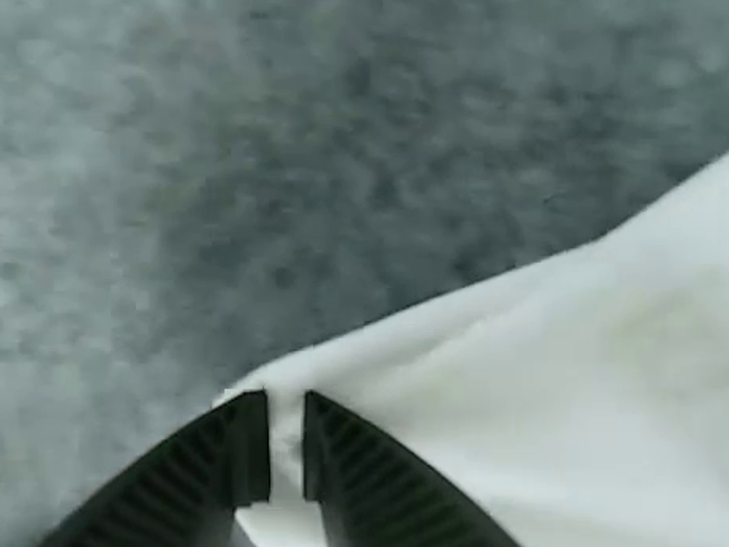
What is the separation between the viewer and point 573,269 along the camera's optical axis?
11.7 centimetres

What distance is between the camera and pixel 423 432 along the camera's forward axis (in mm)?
122

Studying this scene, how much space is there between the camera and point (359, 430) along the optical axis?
115 millimetres

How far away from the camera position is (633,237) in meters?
0.115

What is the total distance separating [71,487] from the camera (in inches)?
5.49

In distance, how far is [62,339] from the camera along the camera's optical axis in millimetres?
134

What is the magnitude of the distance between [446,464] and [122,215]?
73 millimetres

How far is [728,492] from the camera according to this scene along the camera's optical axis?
11.6cm

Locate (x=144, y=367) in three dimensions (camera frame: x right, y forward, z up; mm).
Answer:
(-42, 133, -18)

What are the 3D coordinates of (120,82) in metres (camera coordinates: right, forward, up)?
(-0.043, 0.124, 0.034)

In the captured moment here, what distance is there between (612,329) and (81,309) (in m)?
0.094

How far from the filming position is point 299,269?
12.6 cm

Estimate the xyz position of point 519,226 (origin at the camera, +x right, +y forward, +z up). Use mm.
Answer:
(25, 119, 8)

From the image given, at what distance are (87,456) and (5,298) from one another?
35 mm

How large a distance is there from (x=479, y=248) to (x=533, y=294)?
0.038 ft

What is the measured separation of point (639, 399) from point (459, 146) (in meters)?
0.049

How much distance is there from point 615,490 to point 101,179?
103 millimetres

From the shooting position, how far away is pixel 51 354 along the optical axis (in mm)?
135
